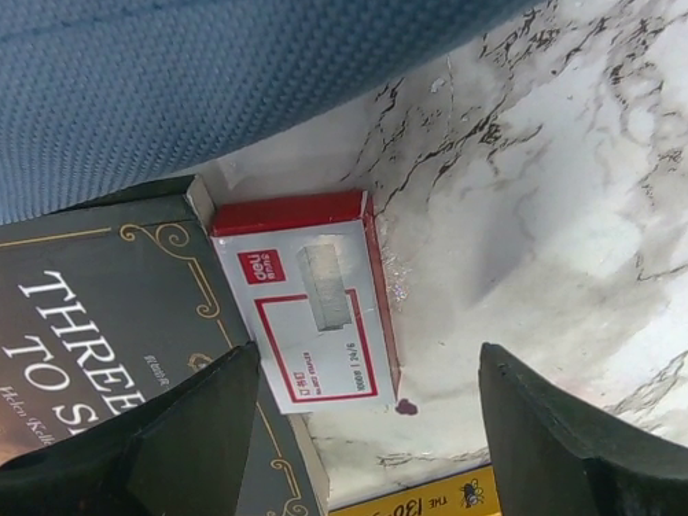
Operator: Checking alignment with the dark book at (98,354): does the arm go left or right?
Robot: Left
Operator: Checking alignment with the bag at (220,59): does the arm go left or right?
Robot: Left
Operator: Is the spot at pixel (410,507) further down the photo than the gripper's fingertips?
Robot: Yes
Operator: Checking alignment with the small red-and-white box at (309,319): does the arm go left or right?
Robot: Left
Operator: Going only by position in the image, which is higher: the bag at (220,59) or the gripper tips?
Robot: The bag at (220,59)
